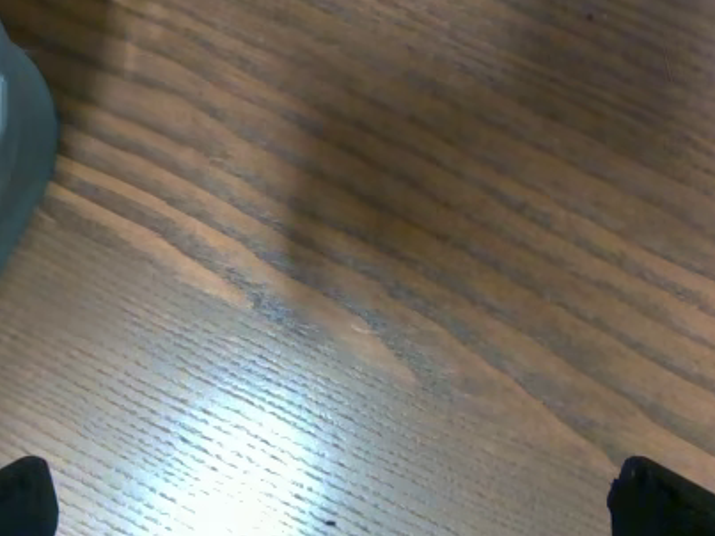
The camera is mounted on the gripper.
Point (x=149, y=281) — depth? 7.7 in
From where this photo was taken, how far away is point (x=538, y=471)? 7.5 in
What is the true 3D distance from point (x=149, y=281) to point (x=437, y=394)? 4.1 in
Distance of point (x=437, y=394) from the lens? 7.6 in
